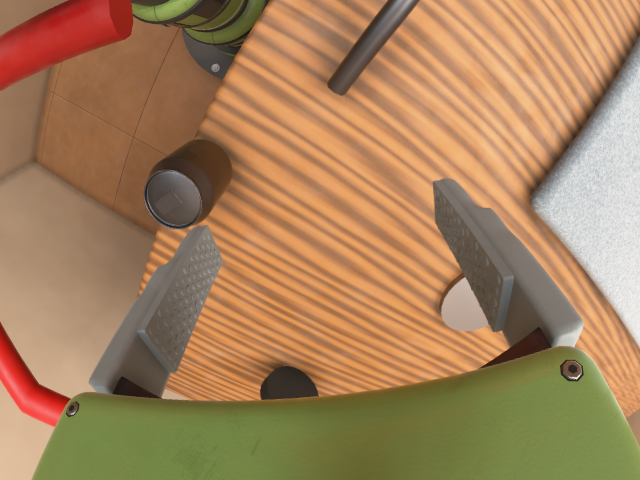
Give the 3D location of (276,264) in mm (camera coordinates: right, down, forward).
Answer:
(-52, 30, 386)

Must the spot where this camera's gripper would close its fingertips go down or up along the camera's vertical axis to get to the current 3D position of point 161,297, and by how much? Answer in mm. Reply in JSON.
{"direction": "down", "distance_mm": 28}

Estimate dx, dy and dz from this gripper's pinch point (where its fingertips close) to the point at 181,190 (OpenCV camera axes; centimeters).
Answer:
(-11.3, -3.3, 9.8)

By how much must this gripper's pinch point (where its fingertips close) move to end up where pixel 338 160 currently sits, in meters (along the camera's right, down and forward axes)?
(0.018, -0.073, 0.173)

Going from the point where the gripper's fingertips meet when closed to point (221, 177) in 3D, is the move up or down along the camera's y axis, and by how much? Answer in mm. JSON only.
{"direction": "up", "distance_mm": 49}

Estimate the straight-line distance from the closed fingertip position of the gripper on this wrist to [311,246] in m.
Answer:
0.23

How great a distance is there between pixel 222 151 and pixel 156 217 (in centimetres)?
9.1

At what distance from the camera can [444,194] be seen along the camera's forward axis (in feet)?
0.40

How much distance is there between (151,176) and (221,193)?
70mm

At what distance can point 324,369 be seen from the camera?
49.2 cm

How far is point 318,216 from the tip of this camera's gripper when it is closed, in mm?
207

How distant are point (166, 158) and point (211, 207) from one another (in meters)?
0.06

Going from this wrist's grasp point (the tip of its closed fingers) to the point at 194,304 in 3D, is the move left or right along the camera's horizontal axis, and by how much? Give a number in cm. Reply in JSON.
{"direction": "left", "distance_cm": 5.1}

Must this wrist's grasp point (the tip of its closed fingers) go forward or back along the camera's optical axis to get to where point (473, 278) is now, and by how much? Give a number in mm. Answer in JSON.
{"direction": "back", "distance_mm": 48}

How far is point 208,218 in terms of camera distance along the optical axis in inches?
13.96

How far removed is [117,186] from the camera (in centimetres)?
109.3

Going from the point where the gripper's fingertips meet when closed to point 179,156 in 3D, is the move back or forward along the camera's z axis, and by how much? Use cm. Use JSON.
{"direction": "forward", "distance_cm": 9.8}

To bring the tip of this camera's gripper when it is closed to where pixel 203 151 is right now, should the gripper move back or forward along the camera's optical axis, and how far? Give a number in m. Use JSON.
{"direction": "forward", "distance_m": 0.124}

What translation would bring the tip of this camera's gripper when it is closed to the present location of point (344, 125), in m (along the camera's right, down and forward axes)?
(0.024, -0.104, 0.154)

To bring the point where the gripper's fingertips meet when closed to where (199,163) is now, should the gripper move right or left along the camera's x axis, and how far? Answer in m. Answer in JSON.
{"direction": "left", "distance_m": 0.100}
